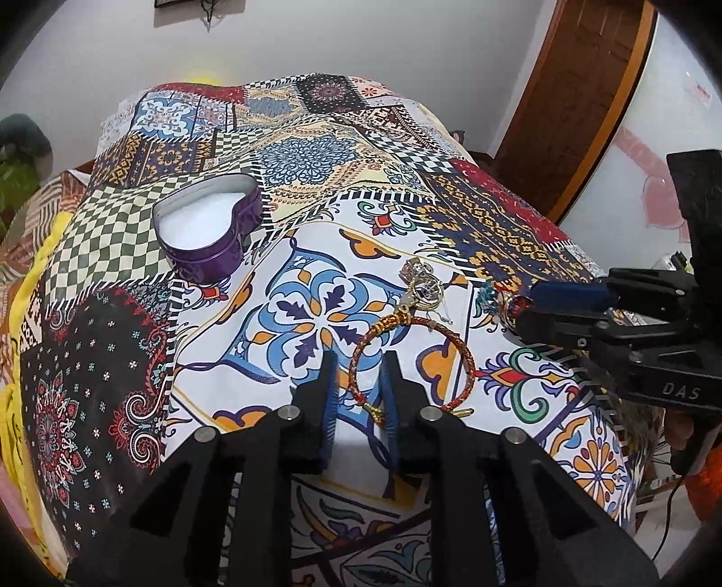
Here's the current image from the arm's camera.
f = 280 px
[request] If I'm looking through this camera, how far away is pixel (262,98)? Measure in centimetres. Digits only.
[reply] 54.0
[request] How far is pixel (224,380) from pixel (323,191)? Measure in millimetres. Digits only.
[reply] 186
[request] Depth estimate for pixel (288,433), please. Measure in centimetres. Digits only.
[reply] 7.0
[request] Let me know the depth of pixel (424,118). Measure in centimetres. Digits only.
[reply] 57.0
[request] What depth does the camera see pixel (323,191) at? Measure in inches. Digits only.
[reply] 9.5
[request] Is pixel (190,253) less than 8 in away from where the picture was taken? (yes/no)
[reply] yes
